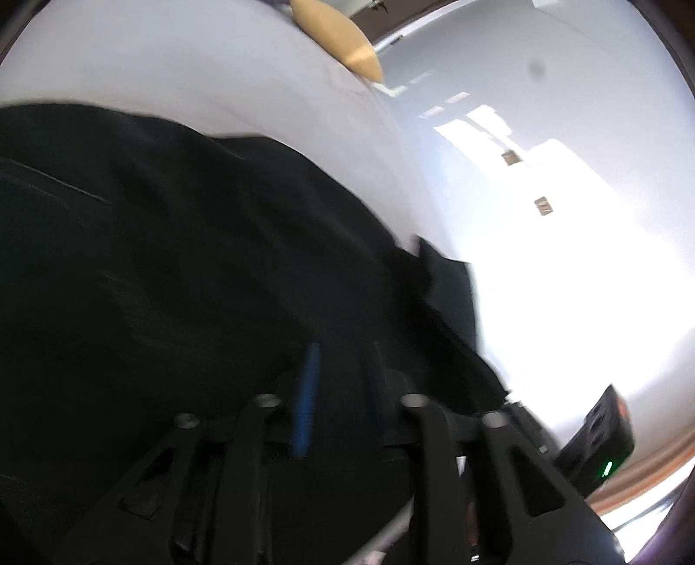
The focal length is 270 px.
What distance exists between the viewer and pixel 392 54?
7.112 ft

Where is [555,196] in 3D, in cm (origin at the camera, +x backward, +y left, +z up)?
(-99.4, -105.9, 41.9)

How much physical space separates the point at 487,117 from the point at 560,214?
836 millimetres

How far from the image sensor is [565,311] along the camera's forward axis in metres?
0.884

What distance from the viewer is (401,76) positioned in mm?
1972

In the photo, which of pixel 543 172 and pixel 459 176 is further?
pixel 459 176

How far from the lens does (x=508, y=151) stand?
1.208 meters

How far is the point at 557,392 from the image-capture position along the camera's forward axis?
81.5 cm

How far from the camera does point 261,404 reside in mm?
71

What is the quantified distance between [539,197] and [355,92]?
1.090 metres

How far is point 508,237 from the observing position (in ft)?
3.725

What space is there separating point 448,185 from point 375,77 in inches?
34.58

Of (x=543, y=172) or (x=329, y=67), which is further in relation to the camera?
(x=543, y=172)

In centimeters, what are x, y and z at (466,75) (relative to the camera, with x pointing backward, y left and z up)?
(-150.4, -96.3, 161.9)

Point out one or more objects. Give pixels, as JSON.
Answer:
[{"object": "pants", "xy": [174, 261]}]

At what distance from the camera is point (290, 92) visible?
0.270m

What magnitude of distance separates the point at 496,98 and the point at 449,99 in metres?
0.382

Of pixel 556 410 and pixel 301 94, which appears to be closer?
pixel 301 94
